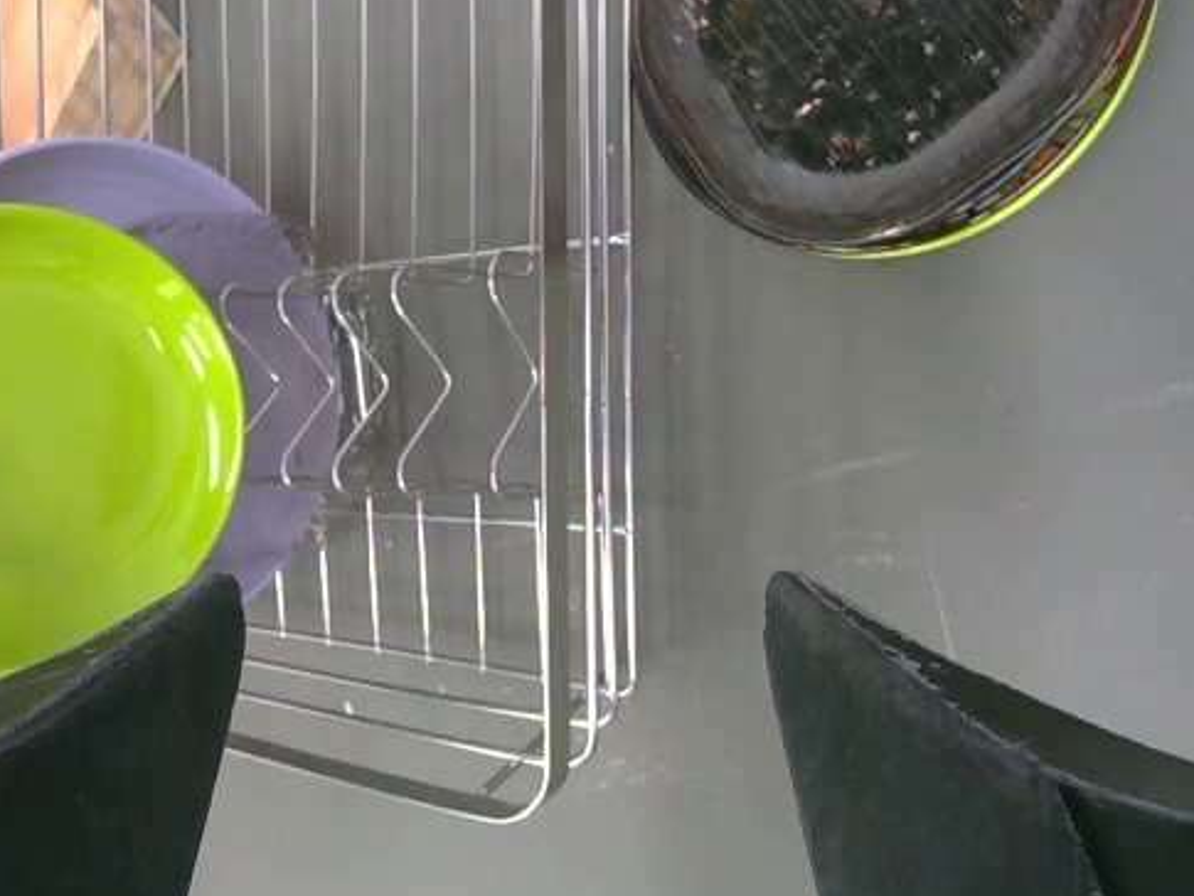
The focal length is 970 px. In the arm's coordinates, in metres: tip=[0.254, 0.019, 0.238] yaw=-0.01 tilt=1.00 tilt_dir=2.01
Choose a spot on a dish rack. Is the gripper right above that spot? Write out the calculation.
Dish rack: pixel (404, 77)
Where the gripper would land: (862, 515)
Offset right in the image ≈ -0.203 m
Offset up in the image ≈ 0.191 m
Image right, in the arm's axes = (cos(yaw), sin(yaw)) = (cos(-0.01), sin(-0.01)) = (1.000, -0.010)
Image up, in the arm's axes = (-sin(yaw), cos(yaw)) = (0.010, 1.000)
Move = offset right × image right + offset up × image up = -0.203 × (1.000, -0.010) + 0.191 × (0.010, 1.000) = (-0.201, 0.193) m
New position = tip + move = (0.254, 0.019) + (-0.201, 0.193) = (0.053, 0.212) m
Length of the move = √((-0.201)² + 0.193²) = 0.279 m
Lined up (within 0.02 m)? 0.279 ≥ 0.02, so no
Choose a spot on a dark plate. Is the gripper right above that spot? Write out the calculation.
Dark plate: pixel (880, 48)
Where the gripper would land: (862, 515)
Offset right in the image ≈ 0.011 m
Offset up in the image ≈ 0.151 m
Image right, in the arm's axes = (cos(yaw), sin(yaw)) = (cos(-0.01), sin(-0.01)) = (1.000, -0.010)
Image up, in the arm's axes = (-sin(yaw), cos(yaw)) = (0.010, 1.000)
Move = offset right × image right + offset up × image up = 0.011 × (1.000, -0.010) + 0.151 × (0.010, 1.000) = (0.013, 0.151) m
New position = tip + move = (0.254, 0.019) + (0.013, 0.151) = (0.267, 0.170) m
Length of the move = √(0.013² + 0.151²) = 0.152 m
Lined up (within 0.02 m)? 0.152 ≥ 0.02, so no
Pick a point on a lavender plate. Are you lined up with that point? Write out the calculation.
Lavender plate: pixel (217, 249)
Where the gripper would land: (862, 515)
Offset right in the image ≈ -0.242 m
Offset up in the image ≈ 0.104 m
Image right, in the arm's axes = (cos(yaw), sin(yaw)) = (cos(-0.01), sin(-0.01)) = (1.000, -0.010)
Image up, in the arm's axes = (-sin(yaw), cos(yaw)) = (0.010, 1.000)
Move = offset right × image right + offset up × image up = -0.242 × (1.000, -0.010) + 0.104 × (0.010, 1.000) = (-0.241, 0.106) m
New position = tip + move = (0.254, 0.019) + (-0.241, 0.106) = (0.013, 0.125) m
Length of the move = √((-0.241)² + 0.106²) = 0.263 m
Lined up (within 0.02 m)? 0.263 ≥ 0.02, so no
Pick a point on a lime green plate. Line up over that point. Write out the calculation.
Lime green plate: pixel (3, 355)
Where the gripper would land: (862, 515)
Offset right in the image ≈ -0.226 m
Offset up in the image ≈ 0.050 m
Image right, in the arm's axes = (cos(yaw), sin(yaw)) = (cos(-0.01), sin(-0.01)) = (1.000, -0.010)
Image up, in the arm's axes = (-sin(yaw), cos(yaw)) = (0.010, 1.000)
Move = offset right × image right + offset up × image up = -0.226 × (1.000, -0.010) + 0.050 × (0.010, 1.000) = (-0.226, 0.052) m
New position = tip + move = (0.254, 0.019) + (-0.226, 0.052) = (0.028, 0.071) m
Length of the move = √((-0.226)² + 0.052²) = 0.232 m
Lined up already (within 0.02 m)? 0.232 ≥ 0.02, so no
